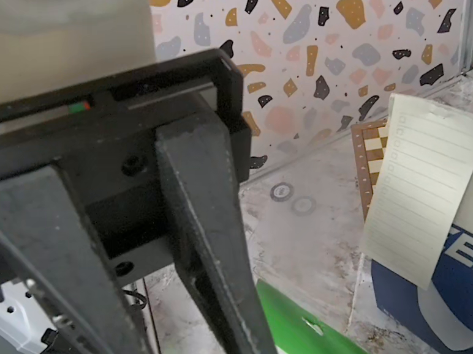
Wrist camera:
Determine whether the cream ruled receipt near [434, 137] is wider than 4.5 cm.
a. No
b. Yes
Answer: b
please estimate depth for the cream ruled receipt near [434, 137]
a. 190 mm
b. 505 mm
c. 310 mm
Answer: c
